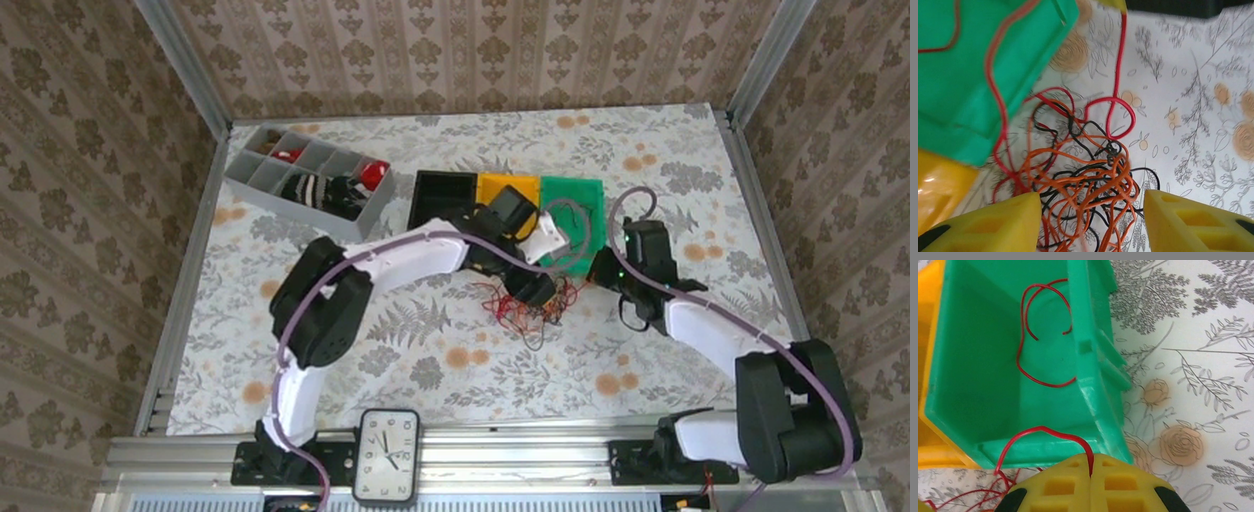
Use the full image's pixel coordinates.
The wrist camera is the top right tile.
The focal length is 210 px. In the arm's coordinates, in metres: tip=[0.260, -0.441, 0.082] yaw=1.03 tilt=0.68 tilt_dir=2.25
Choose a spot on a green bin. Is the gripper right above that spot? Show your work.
Green bin: pixel (966, 73)
Where the gripper would land: (1070, 188)
Offset right in the image ≈ -0.075 m
Offset up in the image ≈ 0.080 m
Image right, in the arm's axes = (cos(yaw), sin(yaw)) = (cos(1.03), sin(1.03)) = (0.515, 0.857)
Image up, in the arm's axes = (-sin(yaw), cos(yaw)) = (-0.857, 0.515)
Move = offset right × image right + offset up × image up = -0.075 × (0.515, 0.857) + 0.080 × (-0.857, 0.515) = (-0.107, -0.023) m
Goal = tip + move = (0.260, -0.441) + (-0.107, -0.023) = (0.153, -0.464) m
Distance to move = √((-0.107)² + (-0.023)²) = 0.109 m
Lined up (within 0.02 m)? 0.109 ≥ 0.02, so no
